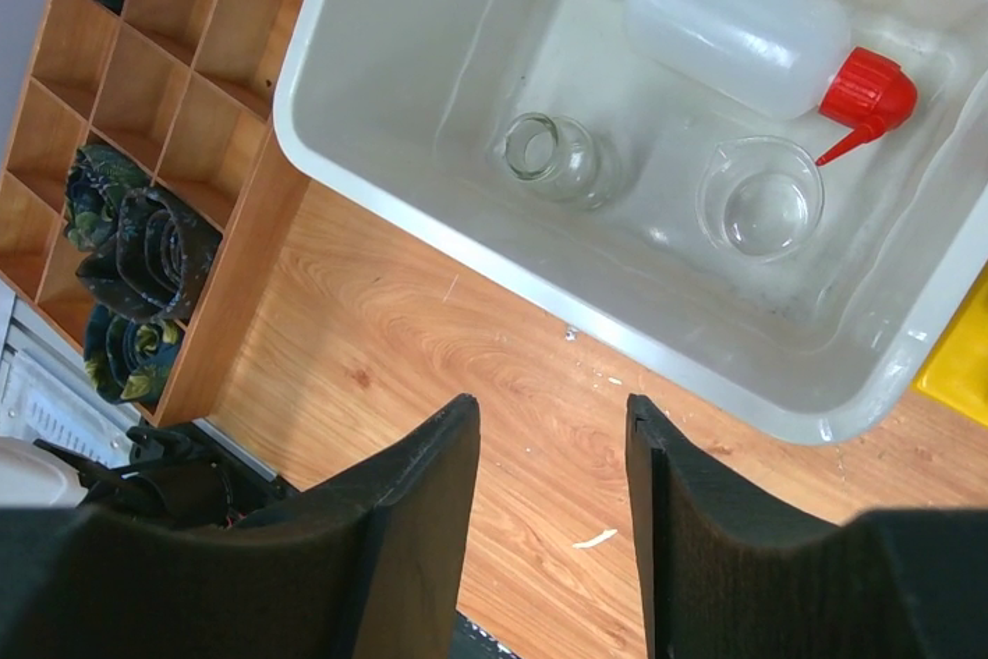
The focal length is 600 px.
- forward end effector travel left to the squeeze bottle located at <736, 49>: 8.6 inches
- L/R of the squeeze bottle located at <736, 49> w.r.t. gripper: Right
